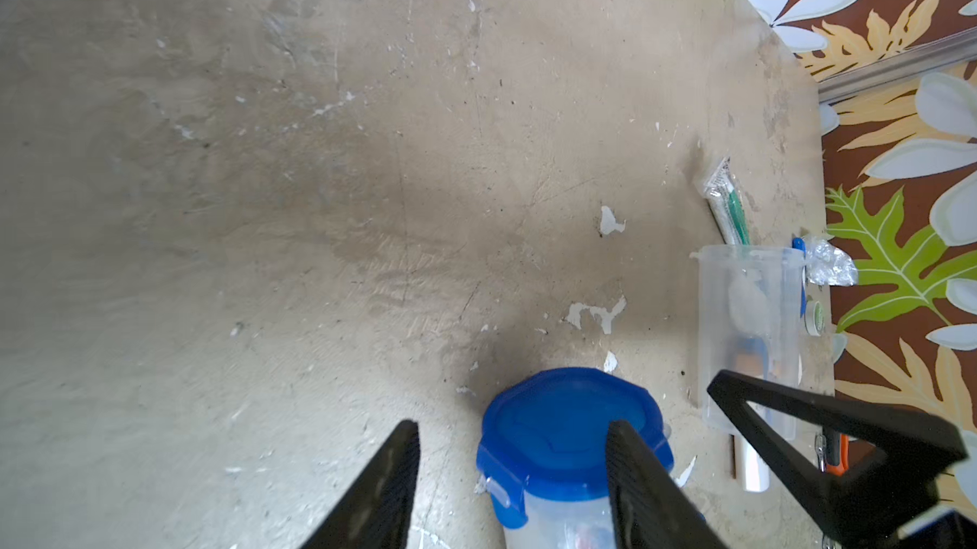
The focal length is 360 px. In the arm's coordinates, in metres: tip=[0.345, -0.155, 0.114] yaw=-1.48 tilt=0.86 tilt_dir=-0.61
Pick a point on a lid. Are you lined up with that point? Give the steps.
Lid: at (547, 419)
Spot straight below the gripper: (392, 374)
Error right in the picture ~ 0.058 m
Error up in the picture ~ -0.018 m
Picture right, in the arm's axes = (cos(yaw), sin(yaw)) = (cos(-1.48), sin(-1.48)) = (0.091, -0.996)
Picture up, in the arm's axes = (-sin(yaw), cos(yaw)) = (0.996, 0.091)
Move = error right * picture right + error up * picture up = 0.058 * (0.091, -0.996) + (-0.018) * (0.996, 0.091) = (-0.013, -0.059) m
Target = tip + move = (0.345, -0.155) + (-0.013, -0.059) = (0.332, -0.214) m
Distance to move = sqrt((-0.013)**2 + (-0.059)**2) = 0.060 m
Lined up (within 0.02 m)? 0.060 >= 0.02, so no
